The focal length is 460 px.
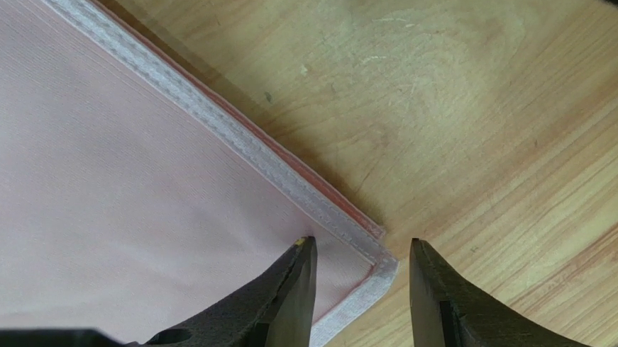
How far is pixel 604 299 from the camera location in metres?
0.191

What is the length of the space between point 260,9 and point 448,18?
58 mm

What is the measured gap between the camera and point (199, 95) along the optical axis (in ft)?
0.453

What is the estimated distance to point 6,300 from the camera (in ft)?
0.515

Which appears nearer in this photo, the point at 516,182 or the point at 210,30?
the point at 210,30

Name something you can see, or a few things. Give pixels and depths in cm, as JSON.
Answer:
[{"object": "napkin", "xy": [64, 167], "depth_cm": 14.5}]

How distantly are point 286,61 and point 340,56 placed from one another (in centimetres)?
1.7

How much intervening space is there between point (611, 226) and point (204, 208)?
0.162 metres

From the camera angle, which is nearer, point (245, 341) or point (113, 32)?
point (245, 341)

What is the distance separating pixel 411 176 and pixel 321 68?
49 mm

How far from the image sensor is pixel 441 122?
0.154m

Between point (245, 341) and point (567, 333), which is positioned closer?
point (245, 341)

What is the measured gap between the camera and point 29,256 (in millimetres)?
153

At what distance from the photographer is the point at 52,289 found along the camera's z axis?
0.517ft

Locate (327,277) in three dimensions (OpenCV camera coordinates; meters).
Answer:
(0.007, 0.038, 0.164)

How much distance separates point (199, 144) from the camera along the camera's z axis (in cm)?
14.7

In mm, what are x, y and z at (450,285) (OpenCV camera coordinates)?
(32, 25, 99)

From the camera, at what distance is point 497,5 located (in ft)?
0.468
